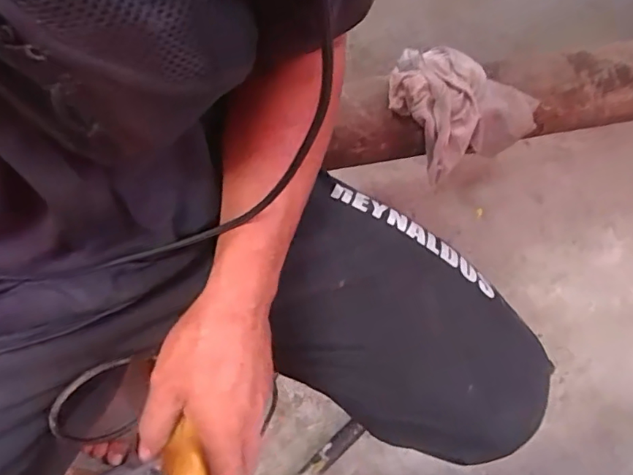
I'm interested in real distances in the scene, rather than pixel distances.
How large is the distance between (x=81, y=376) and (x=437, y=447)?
1.027 feet

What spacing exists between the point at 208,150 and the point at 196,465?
0.23 m

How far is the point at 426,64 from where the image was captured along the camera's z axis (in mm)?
638

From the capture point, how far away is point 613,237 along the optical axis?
84.0 cm

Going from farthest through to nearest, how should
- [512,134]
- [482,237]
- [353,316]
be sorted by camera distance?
[482,237] → [512,134] → [353,316]

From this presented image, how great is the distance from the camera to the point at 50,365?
0.41 m

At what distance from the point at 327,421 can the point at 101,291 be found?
0.45 metres

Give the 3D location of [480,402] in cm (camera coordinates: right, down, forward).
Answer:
(14.0, 14.1, 43.5)

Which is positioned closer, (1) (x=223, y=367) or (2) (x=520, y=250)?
(1) (x=223, y=367)

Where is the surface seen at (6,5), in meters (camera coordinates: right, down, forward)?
(-0.118, -0.088, 0.194)

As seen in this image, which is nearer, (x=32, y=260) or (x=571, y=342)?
(x=32, y=260)

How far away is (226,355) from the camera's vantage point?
33.5cm

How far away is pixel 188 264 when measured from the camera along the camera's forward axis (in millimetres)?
415

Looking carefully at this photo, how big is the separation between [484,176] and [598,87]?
0.27 metres

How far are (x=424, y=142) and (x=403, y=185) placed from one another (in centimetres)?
24.7

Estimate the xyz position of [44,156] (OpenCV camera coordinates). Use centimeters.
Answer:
(-15.3, -4.6, 28.6)

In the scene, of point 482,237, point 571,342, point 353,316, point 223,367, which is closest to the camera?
point 223,367

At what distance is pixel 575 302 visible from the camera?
0.81m

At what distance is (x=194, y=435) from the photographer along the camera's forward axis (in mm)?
346

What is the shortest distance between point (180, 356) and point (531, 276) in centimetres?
66.3

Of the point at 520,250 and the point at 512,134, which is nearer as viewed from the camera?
the point at 512,134

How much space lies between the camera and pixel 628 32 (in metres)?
1.34

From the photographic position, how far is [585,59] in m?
0.69
